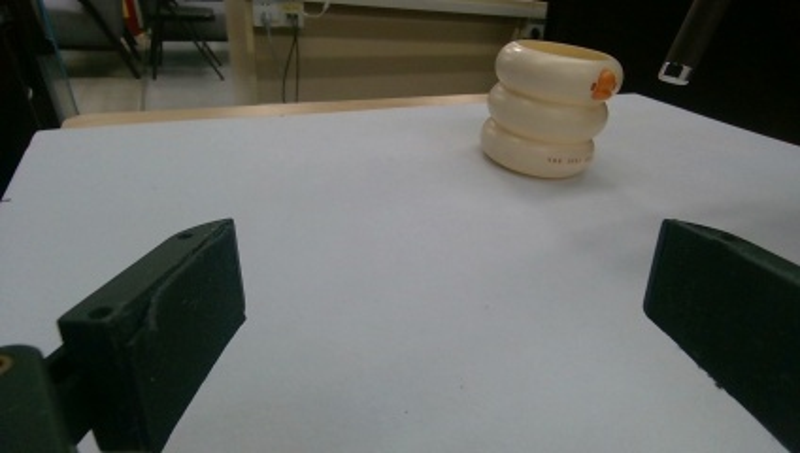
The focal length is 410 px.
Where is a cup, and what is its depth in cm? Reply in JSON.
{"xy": [551, 106], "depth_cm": 32.3}
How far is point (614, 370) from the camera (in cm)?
18.6
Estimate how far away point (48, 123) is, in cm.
116.8
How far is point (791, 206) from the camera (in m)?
0.363
